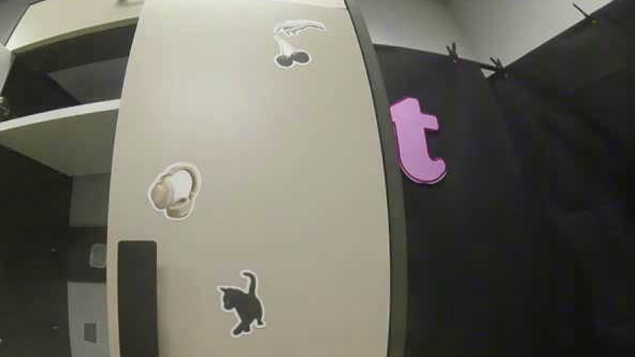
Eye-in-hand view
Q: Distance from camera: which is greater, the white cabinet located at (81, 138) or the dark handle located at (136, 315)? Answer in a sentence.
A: Out of the white cabinet located at (81, 138) and the dark handle located at (136, 315), the one further from the camera is the white cabinet.
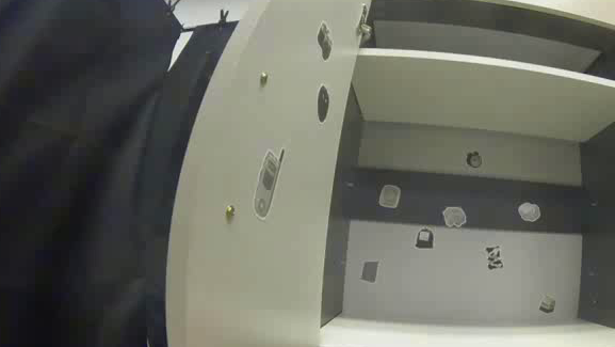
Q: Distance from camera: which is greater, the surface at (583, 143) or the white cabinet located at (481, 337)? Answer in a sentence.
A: Out of the surface at (583, 143) and the white cabinet located at (481, 337), the one further from the camera is the surface at (583, 143).
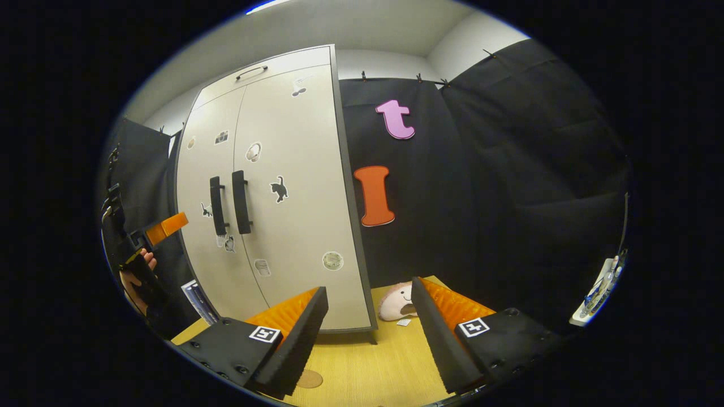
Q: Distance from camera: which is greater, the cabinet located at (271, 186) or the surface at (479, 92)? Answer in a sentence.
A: Out of the cabinet located at (271, 186) and the surface at (479, 92), the one further from the camera is the surface at (479, 92).
